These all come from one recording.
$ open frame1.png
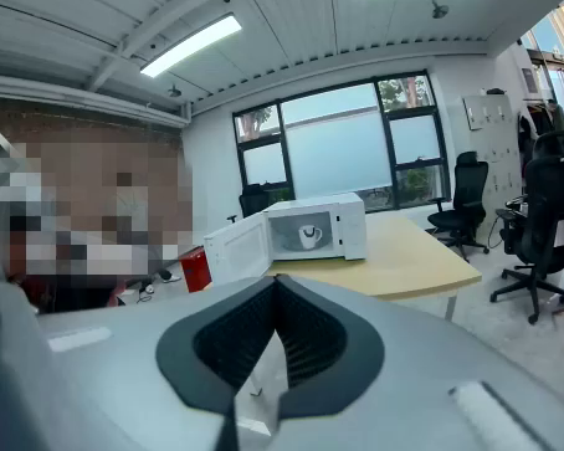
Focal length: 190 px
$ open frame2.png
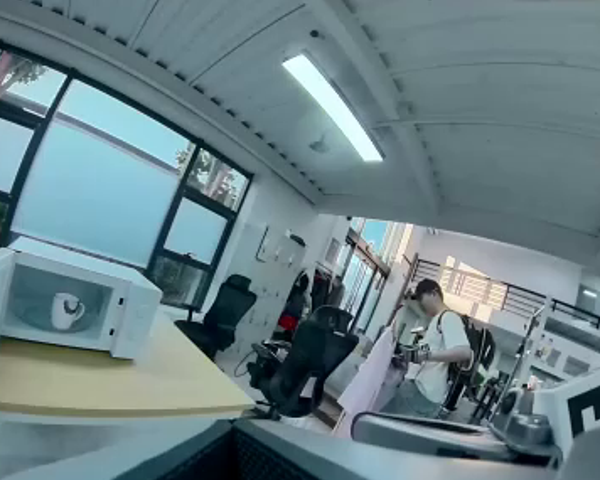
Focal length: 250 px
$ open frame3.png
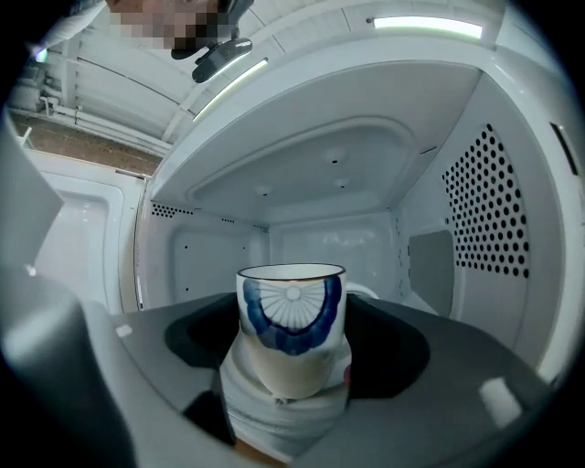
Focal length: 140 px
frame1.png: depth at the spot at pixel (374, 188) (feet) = 9.1
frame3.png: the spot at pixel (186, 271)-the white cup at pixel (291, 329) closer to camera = white cup at pixel (291, 329)
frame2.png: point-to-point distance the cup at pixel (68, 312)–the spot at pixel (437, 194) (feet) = 11.4
